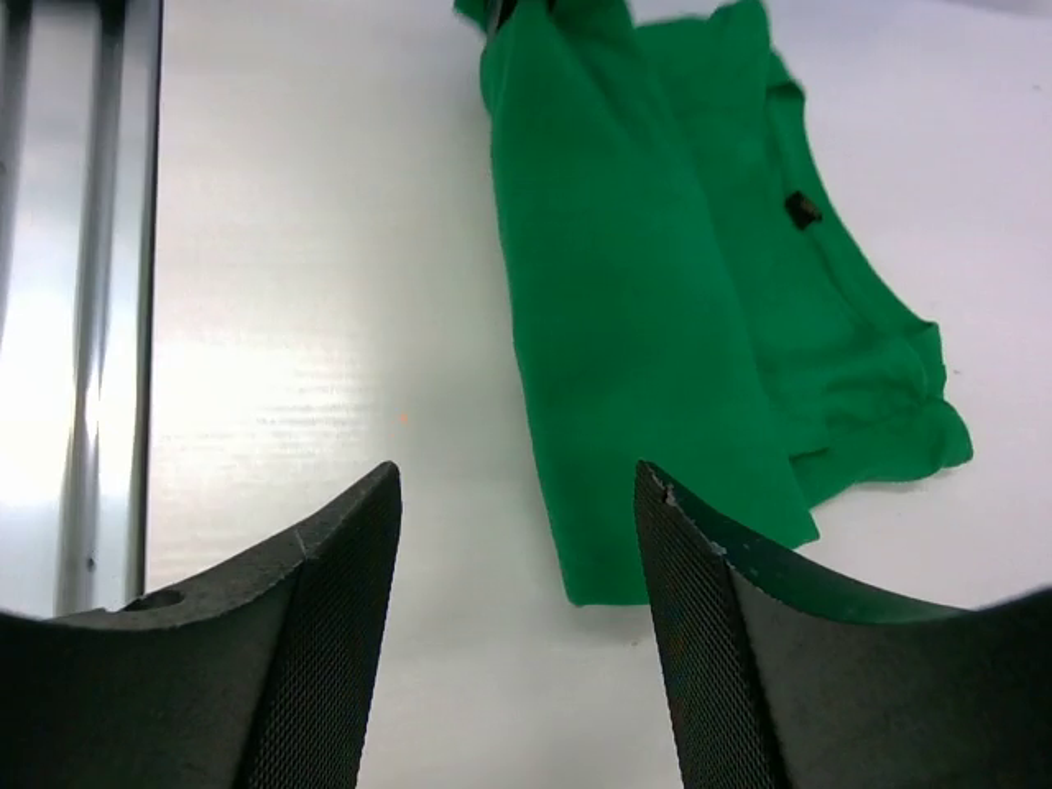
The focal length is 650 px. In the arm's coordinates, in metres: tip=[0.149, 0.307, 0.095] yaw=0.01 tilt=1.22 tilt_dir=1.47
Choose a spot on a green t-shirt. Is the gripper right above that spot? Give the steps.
Green t-shirt: pixel (710, 332)
Going straight down, the gripper lands at: (444, 533)
Offset right in the image ≈ 0.082 m
Offset up in the image ≈ 0.065 m
Image right, in the arm's axes = (cos(yaw), sin(yaw)) = (cos(0.01), sin(0.01)) = (1.000, 0.010)
Image up, in the arm's axes = (-sin(yaw), cos(yaw)) = (-0.010, 1.000)
Move = offset right · image right + offset up · image up = 0.082 · (1.000, 0.010) + 0.065 · (-0.010, 1.000) = (0.081, 0.066) m
Goal = tip + move = (0.149, 0.307) + (0.081, 0.066) = (0.230, 0.373) m
Distance to move = √(0.081² + 0.066²) = 0.104 m
Lined up (within 0.02 m)? 0.104 ≥ 0.02, so no
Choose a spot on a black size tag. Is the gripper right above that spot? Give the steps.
Black size tag: pixel (801, 209)
Going straight down, the gripper lands at: (444, 533)
Offset right in the image ≈ 0.160 m
Offset up in the image ≈ 0.152 m
Image right, in the arm's axes = (cos(yaw), sin(yaw)) = (cos(0.01), sin(0.01)) = (1.000, 0.010)
Image up, in the arm's axes = (-sin(yaw), cos(yaw)) = (-0.010, 1.000)
Move = offset right · image right + offset up · image up = 0.160 · (1.000, 0.010) + 0.152 · (-0.010, 1.000) = (0.158, 0.154) m
Goal = tip + move = (0.149, 0.307) + (0.158, 0.154) = (0.307, 0.461) m
Distance to move = √(0.158² + 0.154²) = 0.221 m
Lined up (within 0.02 m)? 0.221 ≥ 0.02, so no
